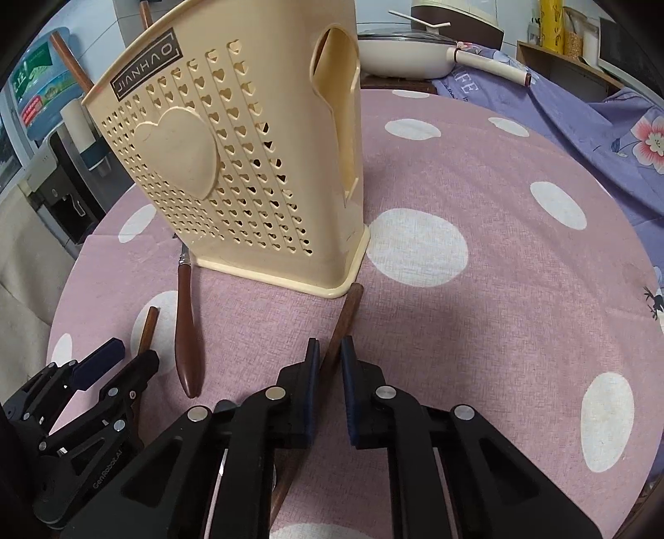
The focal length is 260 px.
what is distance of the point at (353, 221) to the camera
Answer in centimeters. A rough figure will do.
14cm
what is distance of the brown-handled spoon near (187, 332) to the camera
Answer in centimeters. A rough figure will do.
14cm
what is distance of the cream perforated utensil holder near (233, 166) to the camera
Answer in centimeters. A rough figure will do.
9cm
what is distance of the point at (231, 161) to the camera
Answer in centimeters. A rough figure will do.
8cm
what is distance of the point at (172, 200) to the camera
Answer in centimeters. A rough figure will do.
12cm
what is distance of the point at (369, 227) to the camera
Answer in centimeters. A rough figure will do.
18cm
